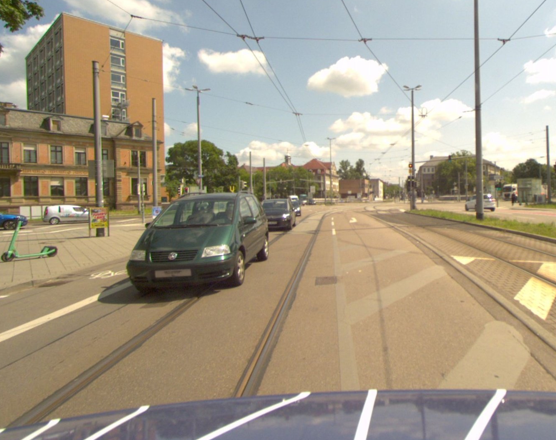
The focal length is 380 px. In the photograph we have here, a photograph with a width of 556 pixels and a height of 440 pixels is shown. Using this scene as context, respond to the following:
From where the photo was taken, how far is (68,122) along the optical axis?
61568 millimetres

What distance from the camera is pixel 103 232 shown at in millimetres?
18618

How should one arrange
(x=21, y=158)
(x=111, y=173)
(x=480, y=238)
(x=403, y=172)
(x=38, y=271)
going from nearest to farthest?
1. (x=38, y=271)
2. (x=480, y=238)
3. (x=111, y=173)
4. (x=403, y=172)
5. (x=21, y=158)

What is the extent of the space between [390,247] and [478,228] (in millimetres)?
7121

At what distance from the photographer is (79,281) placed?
10007 millimetres

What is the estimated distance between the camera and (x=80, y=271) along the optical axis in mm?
11191

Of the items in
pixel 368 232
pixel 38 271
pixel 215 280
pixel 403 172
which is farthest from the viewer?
pixel 403 172

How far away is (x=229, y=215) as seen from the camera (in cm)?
847

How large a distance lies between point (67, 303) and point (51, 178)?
5720 cm

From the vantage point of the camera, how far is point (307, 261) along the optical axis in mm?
10399

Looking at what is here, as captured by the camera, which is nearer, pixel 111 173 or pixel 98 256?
pixel 98 256

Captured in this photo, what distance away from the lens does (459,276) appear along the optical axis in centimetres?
698

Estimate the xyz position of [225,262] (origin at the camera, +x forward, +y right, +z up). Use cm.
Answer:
(684, -74, -69)

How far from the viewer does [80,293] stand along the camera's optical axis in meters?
8.61

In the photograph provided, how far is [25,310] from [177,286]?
2.77 m

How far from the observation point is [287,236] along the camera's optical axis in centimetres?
1722

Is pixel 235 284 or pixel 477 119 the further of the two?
pixel 477 119

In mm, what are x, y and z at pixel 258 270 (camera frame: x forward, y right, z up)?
(9514, -273, -1184)

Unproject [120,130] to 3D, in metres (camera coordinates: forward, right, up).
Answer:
(64.49, -22.04, 13.62)

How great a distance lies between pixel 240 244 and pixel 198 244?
931 mm

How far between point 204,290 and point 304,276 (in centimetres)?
241

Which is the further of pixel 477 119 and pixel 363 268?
pixel 477 119

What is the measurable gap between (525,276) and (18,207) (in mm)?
61779
